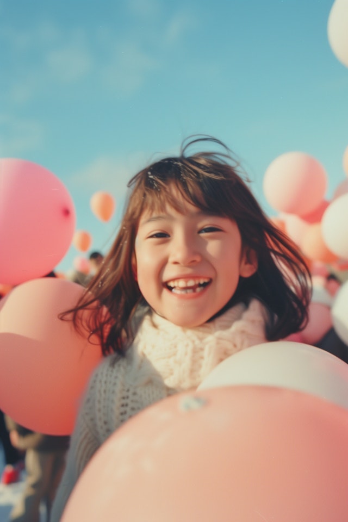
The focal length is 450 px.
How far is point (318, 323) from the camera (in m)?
2.91
